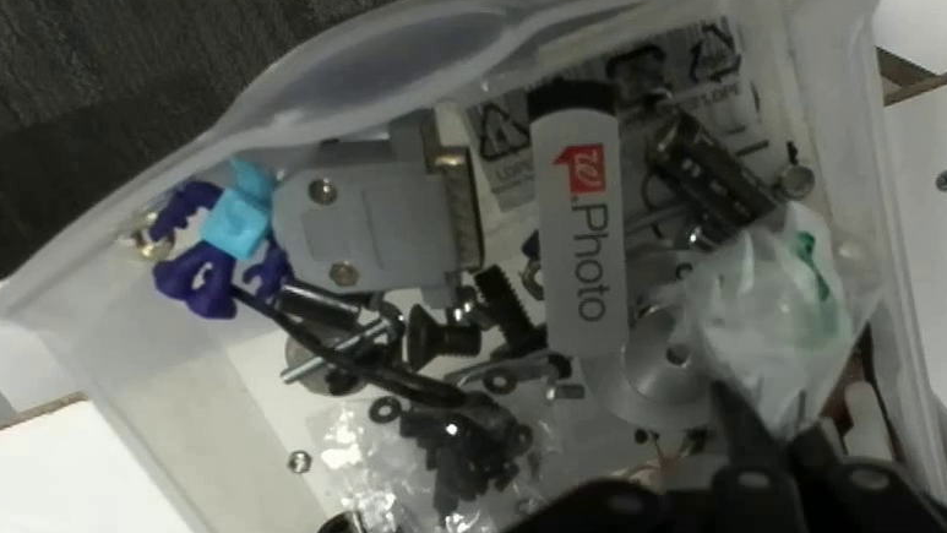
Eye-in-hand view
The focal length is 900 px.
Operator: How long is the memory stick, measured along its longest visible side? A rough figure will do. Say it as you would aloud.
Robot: five centimetres
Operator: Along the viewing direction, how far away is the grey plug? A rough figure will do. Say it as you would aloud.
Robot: eighteen centimetres
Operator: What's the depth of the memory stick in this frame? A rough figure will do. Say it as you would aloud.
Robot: seventeen centimetres
